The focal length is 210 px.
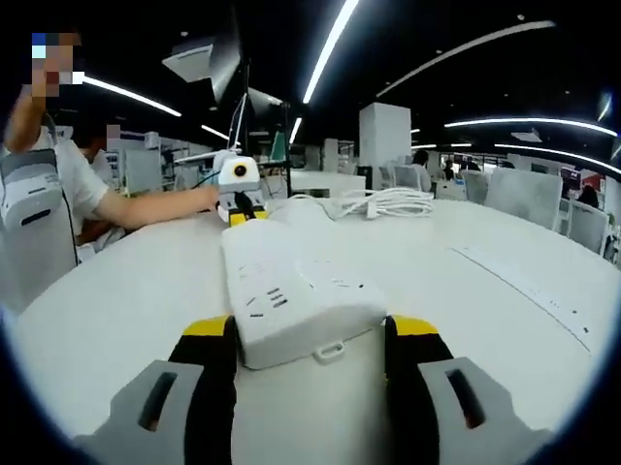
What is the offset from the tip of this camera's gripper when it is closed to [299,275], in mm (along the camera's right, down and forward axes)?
(-19, -26, 8)

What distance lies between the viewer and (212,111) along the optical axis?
473.2 cm

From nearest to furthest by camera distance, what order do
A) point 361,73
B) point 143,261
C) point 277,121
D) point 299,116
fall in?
point 143,261 → point 277,121 → point 361,73 → point 299,116

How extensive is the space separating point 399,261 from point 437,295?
76 millimetres

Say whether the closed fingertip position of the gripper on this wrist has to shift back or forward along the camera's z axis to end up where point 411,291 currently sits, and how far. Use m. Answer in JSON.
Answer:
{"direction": "forward", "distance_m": 0.035}

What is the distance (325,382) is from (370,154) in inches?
200.91

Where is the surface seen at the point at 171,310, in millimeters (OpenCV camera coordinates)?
(-118, 66, 134)

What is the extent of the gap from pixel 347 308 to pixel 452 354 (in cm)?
7.9

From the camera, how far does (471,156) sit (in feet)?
12.622

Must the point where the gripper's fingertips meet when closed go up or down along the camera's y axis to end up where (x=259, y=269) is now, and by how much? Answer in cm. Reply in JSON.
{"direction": "up", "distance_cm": 2.7}

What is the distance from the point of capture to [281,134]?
156.3 cm

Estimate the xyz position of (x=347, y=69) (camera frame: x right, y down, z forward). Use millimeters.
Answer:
(699, -3074, 2919)

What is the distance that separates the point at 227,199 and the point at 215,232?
64mm

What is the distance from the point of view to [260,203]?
34.2 centimetres

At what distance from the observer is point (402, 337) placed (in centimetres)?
8.1

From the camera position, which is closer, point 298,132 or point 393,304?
point 393,304

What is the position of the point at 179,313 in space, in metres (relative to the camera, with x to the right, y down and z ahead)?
(-0.108, 0.067, 0.133)

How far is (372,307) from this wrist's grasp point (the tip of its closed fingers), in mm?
31

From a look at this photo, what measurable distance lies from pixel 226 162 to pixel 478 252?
0.436 m

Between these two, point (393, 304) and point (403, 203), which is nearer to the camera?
point (393, 304)

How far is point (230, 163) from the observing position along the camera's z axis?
328 mm

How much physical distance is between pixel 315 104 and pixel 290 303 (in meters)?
5.830

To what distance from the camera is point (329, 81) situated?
11.613 ft

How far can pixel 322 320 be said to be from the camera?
0.100 metres

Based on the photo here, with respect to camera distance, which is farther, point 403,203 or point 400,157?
point 400,157

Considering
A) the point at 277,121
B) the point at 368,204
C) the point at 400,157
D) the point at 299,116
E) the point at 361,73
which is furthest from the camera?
the point at 299,116

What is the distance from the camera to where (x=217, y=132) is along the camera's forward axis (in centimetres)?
530.8
